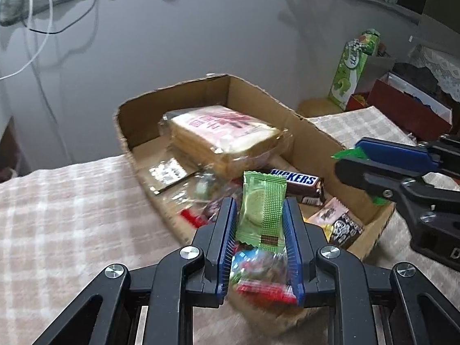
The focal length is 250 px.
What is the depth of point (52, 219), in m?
0.175
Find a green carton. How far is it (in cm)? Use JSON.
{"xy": [352, 69], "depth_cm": 82.5}
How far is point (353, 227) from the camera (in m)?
0.220
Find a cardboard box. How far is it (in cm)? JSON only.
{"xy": [297, 117], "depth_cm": 27.0}
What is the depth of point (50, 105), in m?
0.480
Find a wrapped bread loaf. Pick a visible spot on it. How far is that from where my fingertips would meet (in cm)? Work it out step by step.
Where the fingertips would meet: pixel (259, 205), depth ≈ 13.1 cm
Wrapped bread loaf: pixel (223, 134), depth ≈ 23.4 cm
Ahead = object depth - fingertip depth = 23.4 - 13.1 = 10.3 cm
Right of the fingertips ≈ -3.4 cm
Down from the fingertips ≈ -4.0 cm
Total distance = √(ahead² + right² + down²) = √(10.3² + (-3.4)² + (-4.0)²) = 11.6 cm
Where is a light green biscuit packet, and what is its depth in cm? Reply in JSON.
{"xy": [261, 211], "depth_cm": 11.7}
